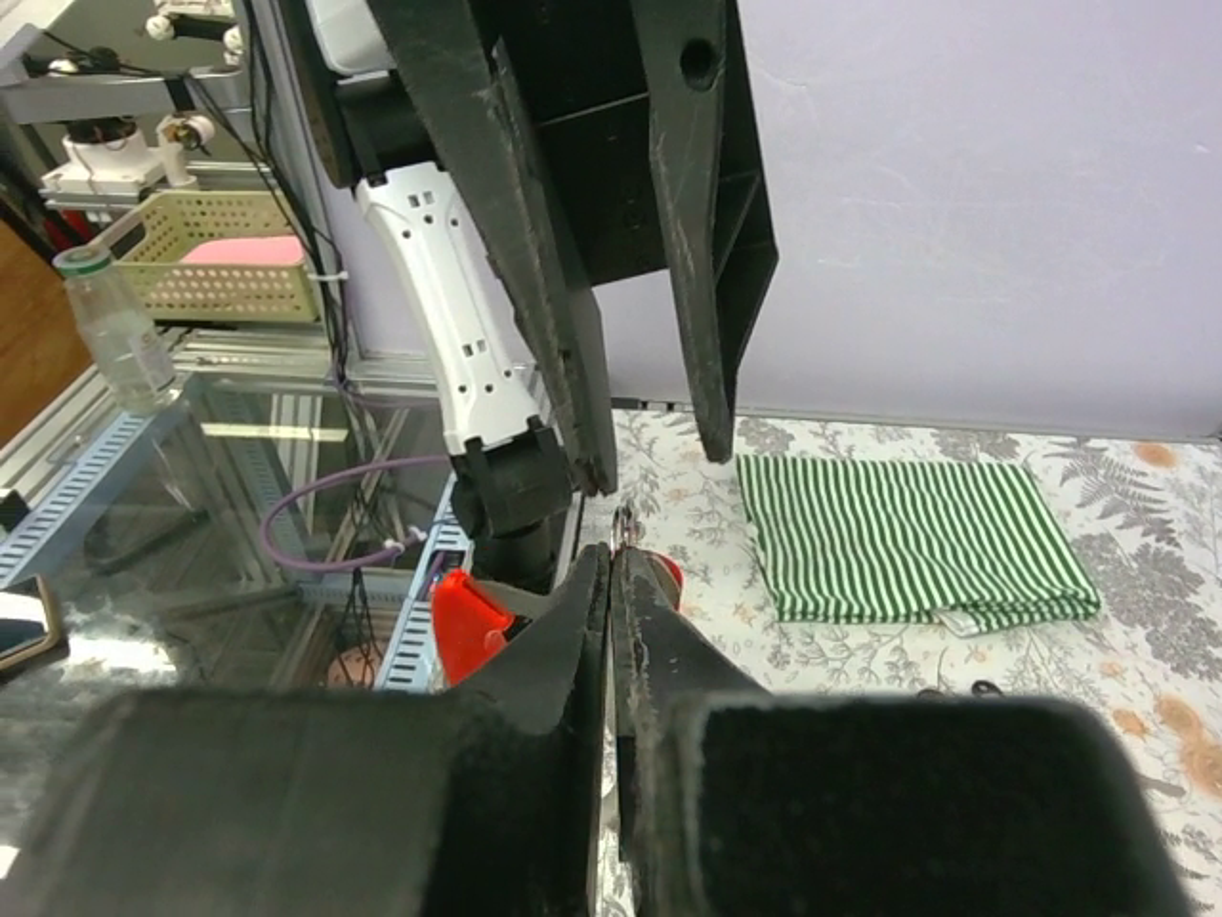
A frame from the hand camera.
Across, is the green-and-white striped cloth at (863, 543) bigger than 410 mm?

No.

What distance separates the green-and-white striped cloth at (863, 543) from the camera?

25.7 in.

